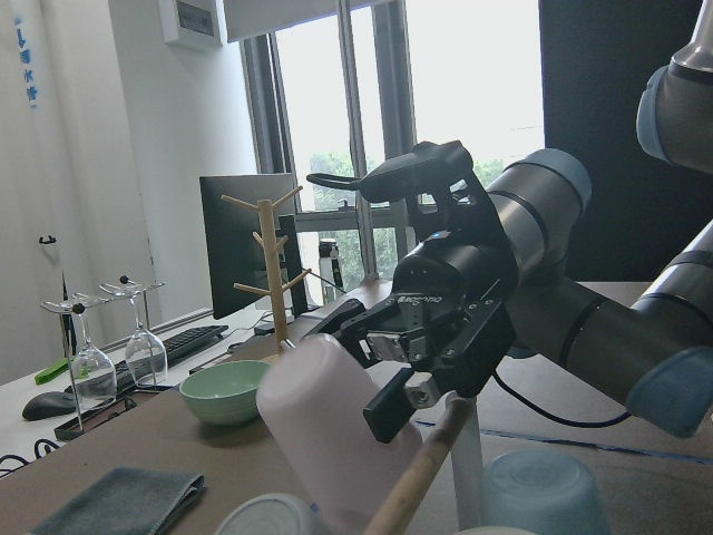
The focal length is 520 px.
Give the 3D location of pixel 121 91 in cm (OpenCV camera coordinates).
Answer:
(-112.0, -85.1, 246.6)

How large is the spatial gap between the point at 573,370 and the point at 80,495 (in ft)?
1.700

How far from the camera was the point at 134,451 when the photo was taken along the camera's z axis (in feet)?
2.189

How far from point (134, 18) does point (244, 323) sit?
1.829 m

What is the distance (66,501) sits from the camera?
1.863 feet

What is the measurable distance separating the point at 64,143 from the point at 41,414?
200.6 cm

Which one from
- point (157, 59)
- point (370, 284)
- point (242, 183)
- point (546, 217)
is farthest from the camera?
point (157, 59)

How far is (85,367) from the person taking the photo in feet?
3.271

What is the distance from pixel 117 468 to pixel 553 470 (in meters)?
0.508

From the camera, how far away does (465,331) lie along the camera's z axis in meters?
0.319

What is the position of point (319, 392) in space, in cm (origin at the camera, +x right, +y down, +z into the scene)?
(-2.1, 6.7, 28.4)

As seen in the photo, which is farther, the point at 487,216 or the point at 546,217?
the point at 546,217

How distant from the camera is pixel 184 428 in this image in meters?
0.724

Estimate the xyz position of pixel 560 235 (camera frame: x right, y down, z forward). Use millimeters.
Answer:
(178, -30, 452)

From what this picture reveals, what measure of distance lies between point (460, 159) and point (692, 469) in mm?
408

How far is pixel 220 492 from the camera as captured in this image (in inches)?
21.99

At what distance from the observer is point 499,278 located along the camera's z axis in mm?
396

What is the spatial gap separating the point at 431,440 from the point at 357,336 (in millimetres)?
106

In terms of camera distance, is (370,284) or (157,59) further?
(157,59)

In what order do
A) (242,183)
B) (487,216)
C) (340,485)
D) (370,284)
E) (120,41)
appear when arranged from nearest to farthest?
(340,485)
(487,216)
(242,183)
(370,284)
(120,41)

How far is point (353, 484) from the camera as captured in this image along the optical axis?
0.288 meters

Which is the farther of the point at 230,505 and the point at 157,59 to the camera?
the point at 157,59

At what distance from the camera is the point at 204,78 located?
9.849ft
